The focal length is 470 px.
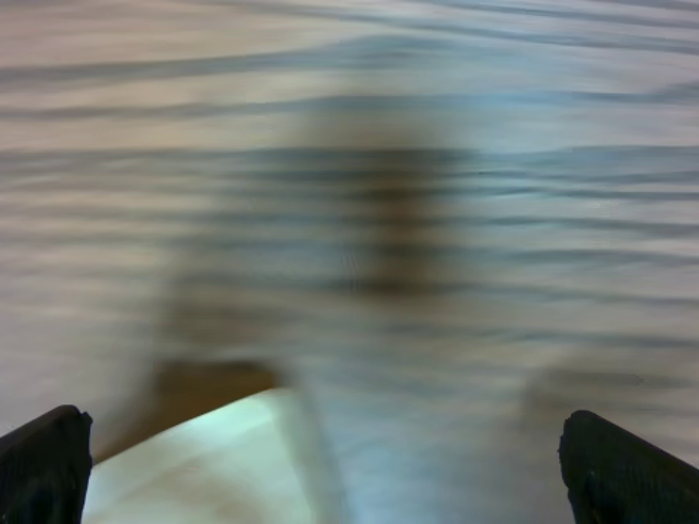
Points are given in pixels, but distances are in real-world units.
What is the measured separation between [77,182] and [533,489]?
133 millimetres

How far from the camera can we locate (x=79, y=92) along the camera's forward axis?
10.9 cm

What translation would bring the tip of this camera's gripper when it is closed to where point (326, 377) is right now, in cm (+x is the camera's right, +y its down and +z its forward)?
(-0.2, -0.6, 1.9)

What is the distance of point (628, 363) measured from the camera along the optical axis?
0.107 metres

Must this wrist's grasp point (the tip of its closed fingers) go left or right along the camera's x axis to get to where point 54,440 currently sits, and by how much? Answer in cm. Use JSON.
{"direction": "left", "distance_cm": 4.7}

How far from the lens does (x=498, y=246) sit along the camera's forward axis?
0.106 meters

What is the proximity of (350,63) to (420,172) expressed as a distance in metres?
0.028

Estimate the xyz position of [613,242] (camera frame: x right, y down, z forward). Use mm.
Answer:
(57, -4, 103)

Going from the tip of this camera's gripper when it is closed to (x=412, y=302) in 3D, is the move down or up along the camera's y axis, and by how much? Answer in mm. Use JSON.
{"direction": "up", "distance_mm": 25}

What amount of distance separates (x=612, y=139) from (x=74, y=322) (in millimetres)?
134

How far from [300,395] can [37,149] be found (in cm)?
8.8

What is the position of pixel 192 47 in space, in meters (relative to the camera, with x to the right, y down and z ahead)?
(-0.036, -0.049, 0.105)

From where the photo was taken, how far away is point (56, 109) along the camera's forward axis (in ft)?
0.363

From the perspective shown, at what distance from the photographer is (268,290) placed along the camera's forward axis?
0.369ft

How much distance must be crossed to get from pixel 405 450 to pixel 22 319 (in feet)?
0.340

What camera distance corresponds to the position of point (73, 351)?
0.120m

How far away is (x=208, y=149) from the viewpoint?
109mm

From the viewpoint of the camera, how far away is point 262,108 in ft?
0.348

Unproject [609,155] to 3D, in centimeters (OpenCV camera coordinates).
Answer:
(5.5, -2.3, 10.1)

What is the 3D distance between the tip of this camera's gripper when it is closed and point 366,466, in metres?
0.028

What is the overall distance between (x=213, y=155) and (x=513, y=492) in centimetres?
10.7

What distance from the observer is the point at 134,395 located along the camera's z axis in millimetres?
120
